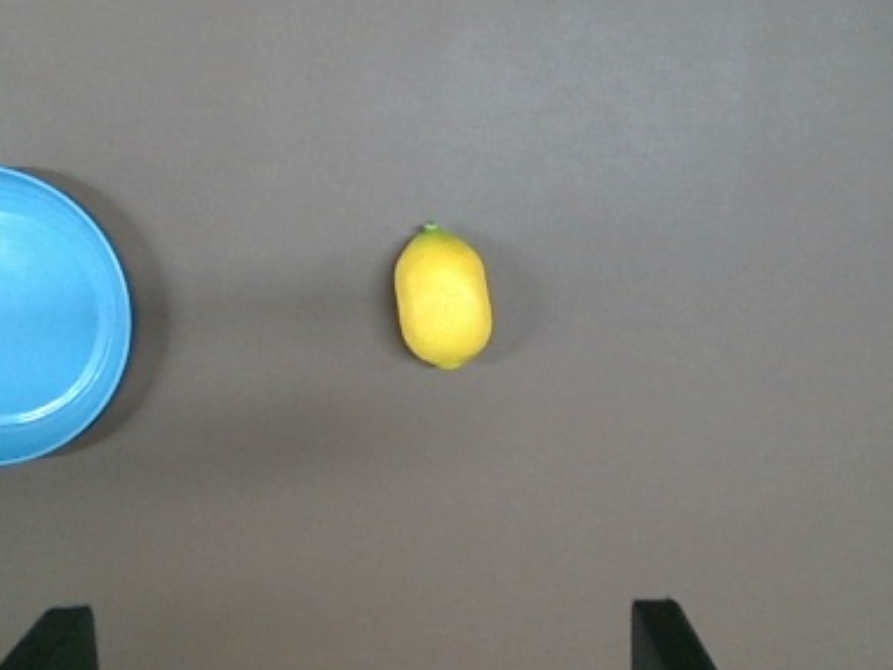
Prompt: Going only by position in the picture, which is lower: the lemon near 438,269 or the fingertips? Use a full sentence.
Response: In the picture, the fingertips appear lower than the lemon near 438,269.

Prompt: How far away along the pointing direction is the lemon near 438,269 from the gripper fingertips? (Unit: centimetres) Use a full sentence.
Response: The remaining forward travel before the fingers are even with the lemon near 438,269 is 40.0 centimetres.

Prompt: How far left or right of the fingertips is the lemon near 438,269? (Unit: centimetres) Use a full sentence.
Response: Measured sideways from the fingers, the position of the lemon near 438,269 is 2.2 centimetres right.

